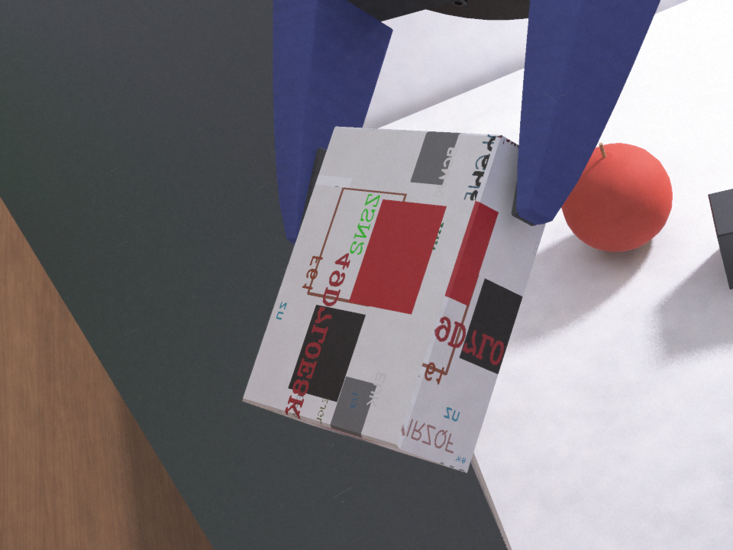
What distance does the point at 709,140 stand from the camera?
98.0 centimetres

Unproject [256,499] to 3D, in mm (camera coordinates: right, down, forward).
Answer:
(-170, 349, 2268)

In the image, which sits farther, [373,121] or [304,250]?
[373,121]

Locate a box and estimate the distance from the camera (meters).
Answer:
(400,292), 0.364 meters

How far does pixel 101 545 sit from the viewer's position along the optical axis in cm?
100.8

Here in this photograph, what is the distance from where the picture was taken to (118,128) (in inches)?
132.96

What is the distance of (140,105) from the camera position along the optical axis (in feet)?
11.254

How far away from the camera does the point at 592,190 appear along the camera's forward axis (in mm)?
885

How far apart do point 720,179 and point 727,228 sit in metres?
0.114

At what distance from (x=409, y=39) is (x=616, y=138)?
18.8 cm

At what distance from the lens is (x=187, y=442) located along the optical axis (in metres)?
2.428

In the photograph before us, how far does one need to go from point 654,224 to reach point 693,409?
0.457ft

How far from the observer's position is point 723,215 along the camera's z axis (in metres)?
0.849

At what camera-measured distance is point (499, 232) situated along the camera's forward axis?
361 mm

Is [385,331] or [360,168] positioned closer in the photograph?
[385,331]

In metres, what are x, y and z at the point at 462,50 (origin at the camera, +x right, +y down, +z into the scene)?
(0.074, -0.173, 1.123)

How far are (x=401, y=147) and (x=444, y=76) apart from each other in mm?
761

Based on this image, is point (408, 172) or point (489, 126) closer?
point (408, 172)
